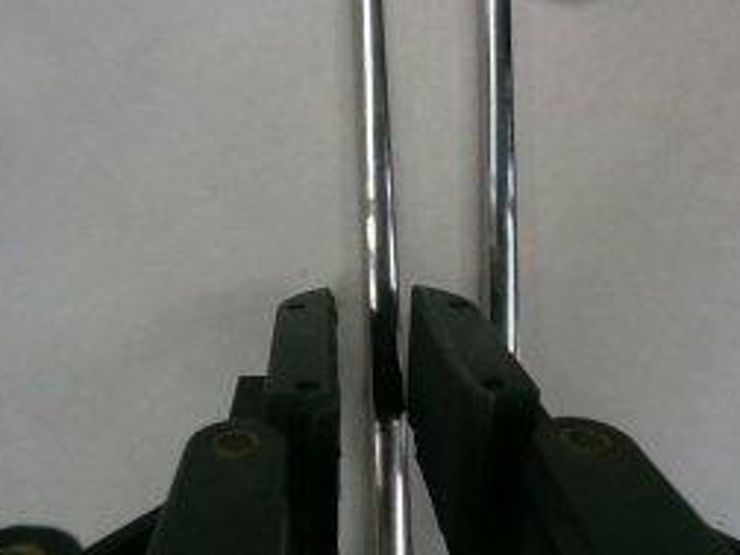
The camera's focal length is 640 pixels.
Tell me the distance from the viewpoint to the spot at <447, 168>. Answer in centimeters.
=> 11.8 cm
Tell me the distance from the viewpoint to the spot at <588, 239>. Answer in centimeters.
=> 12.2 cm
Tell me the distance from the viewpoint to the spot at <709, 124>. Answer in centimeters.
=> 12.5 cm
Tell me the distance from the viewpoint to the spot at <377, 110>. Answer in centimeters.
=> 11.6 cm
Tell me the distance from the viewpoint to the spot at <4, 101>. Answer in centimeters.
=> 10.7 cm
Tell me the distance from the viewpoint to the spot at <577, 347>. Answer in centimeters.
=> 12.2 cm
